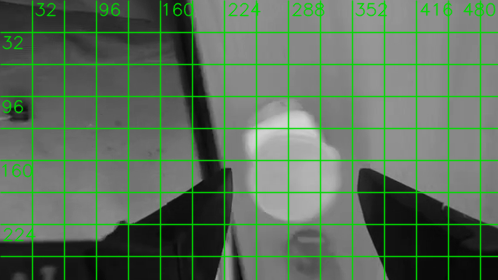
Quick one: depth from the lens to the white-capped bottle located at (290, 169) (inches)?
I'd estimate 4.7 inches.

